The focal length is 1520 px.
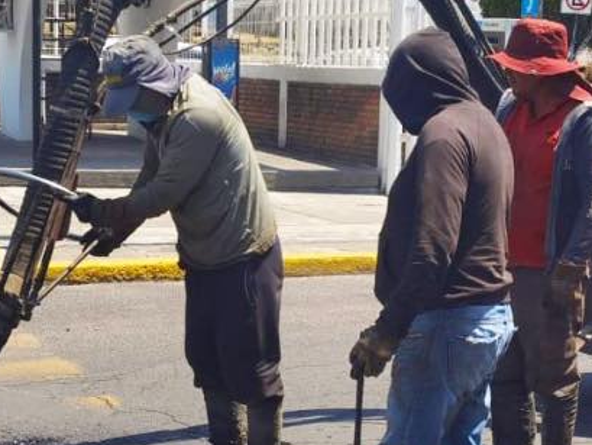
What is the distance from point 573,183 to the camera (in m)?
5.92

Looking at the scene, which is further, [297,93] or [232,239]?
[297,93]

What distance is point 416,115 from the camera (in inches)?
188

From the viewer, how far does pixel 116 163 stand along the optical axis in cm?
1658

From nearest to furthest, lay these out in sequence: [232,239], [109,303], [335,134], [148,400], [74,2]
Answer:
[232,239]
[148,400]
[109,303]
[335,134]
[74,2]

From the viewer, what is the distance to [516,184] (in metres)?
6.15

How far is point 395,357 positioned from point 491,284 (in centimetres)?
37

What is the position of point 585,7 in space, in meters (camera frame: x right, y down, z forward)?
(3.08, -2.27, 16.16)

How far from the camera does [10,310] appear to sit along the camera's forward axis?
5805 mm

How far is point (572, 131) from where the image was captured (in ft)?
19.5

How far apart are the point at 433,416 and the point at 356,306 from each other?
591 centimetres

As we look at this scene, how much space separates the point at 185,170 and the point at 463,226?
1476 millimetres

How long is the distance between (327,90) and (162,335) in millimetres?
9574

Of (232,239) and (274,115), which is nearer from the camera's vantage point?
(232,239)

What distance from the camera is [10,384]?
7.90 meters

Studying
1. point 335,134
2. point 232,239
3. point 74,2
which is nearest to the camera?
point 232,239

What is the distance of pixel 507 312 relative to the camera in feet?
15.5

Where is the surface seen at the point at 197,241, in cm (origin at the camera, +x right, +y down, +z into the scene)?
(-38, 7, 589)

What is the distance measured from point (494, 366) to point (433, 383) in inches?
8.6

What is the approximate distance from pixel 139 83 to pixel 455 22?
2.25 meters

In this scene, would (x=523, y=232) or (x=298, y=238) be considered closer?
(x=523, y=232)

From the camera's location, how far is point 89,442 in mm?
6847

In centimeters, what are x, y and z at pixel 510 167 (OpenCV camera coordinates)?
(67, -17, 475)
